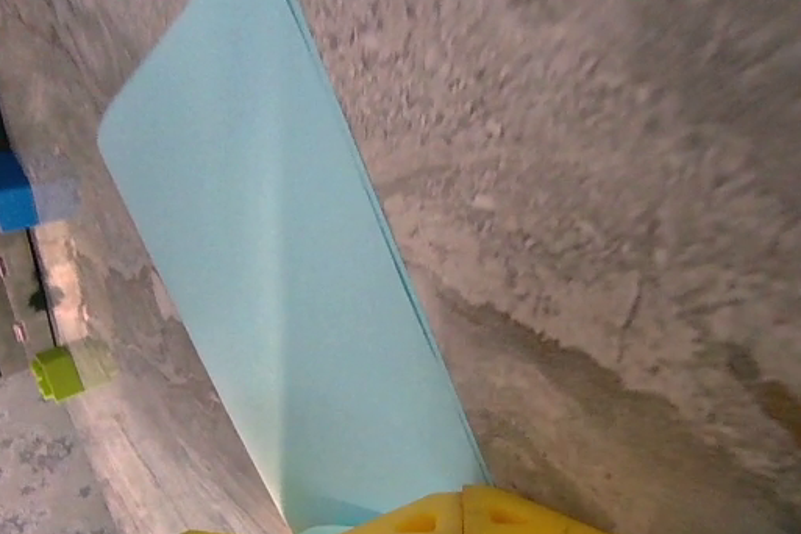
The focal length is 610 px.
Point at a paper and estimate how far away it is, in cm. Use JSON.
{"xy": [291, 274], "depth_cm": 12.0}
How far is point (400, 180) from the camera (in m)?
0.085
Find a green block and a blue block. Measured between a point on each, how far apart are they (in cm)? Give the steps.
Green block: at (61, 370), depth ≈ 44.4 cm
Blue block: at (2, 188), depth ≈ 32.6 cm
Difference across the image ≈ 12.3 cm
Depth difference = 44.4 − 32.6 = 11.8 cm
Total distance = √(difference across the image² + depth difference²) = √(12.3² + 11.8²) = 17.0 cm
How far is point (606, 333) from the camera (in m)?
0.067
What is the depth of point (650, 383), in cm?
6.4
